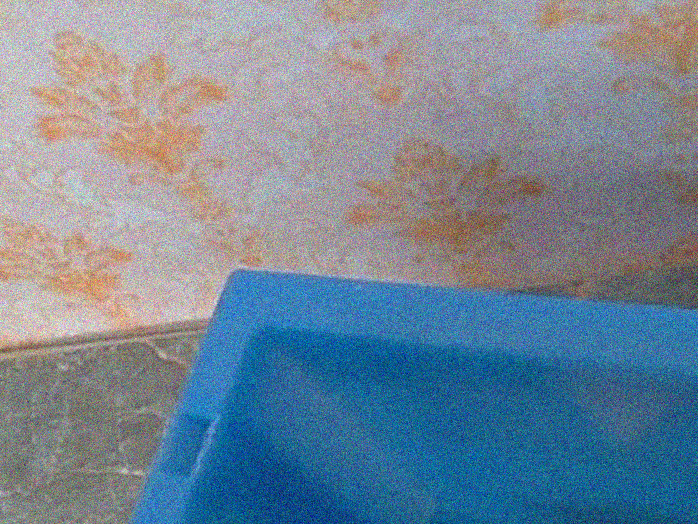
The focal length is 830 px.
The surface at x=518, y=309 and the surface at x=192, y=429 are 6 cm apart.
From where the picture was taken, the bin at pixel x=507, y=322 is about 14 cm away.
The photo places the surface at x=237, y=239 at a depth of 28 cm.
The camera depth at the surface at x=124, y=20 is 20 cm.
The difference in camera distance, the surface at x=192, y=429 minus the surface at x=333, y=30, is -5 cm.
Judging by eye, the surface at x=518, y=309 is 14 cm from the camera.
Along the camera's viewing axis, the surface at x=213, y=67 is 21 cm out.
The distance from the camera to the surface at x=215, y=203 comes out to 26 cm.
